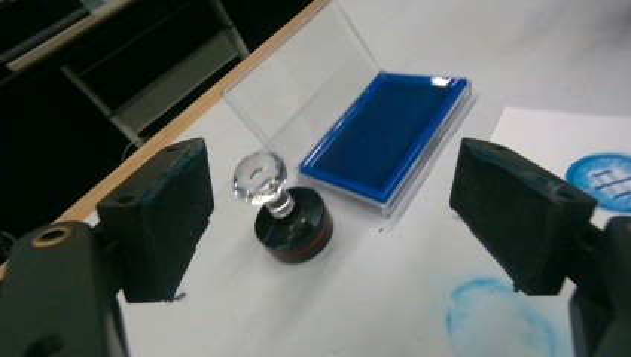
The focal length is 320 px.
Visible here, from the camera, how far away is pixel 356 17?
0.458 m

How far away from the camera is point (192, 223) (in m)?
0.090

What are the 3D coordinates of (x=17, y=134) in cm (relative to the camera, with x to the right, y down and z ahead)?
(-121.0, -18.0, 129.9)

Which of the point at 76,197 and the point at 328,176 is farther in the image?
the point at 76,197

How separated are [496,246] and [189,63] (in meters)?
1.863

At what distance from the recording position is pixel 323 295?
0.200 meters

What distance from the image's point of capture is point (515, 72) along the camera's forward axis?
26.9 cm

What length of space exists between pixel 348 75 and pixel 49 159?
161.1cm

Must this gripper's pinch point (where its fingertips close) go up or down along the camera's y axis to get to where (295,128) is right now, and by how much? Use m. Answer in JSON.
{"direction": "up", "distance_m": 0.038}

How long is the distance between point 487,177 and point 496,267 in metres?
0.112

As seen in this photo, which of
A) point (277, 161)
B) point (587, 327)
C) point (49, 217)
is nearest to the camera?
point (587, 327)

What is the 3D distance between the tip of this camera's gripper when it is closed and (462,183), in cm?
4.2

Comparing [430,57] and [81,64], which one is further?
[81,64]

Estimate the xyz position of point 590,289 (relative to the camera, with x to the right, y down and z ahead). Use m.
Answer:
(0.055, 0.022, 0.064)

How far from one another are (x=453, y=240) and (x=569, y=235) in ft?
0.426

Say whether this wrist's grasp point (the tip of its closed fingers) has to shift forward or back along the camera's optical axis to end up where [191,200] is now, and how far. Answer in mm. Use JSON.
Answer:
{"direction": "back", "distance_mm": 18}

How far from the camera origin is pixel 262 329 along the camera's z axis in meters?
0.199

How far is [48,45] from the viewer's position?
963 mm

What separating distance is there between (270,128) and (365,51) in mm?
129

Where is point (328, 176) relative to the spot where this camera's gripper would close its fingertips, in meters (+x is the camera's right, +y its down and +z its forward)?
(0.005, 0.003, 0.139)

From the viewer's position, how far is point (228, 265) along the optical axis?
24.3 centimetres

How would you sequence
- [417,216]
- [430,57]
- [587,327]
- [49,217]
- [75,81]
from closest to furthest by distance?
[587,327], [417,216], [430,57], [75,81], [49,217]

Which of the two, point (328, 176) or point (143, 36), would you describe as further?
point (143, 36)

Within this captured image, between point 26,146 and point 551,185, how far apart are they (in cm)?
178.1

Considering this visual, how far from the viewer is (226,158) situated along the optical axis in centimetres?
34.0

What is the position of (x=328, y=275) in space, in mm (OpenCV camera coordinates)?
(8, 62, 208)

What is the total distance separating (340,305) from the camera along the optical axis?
192 mm
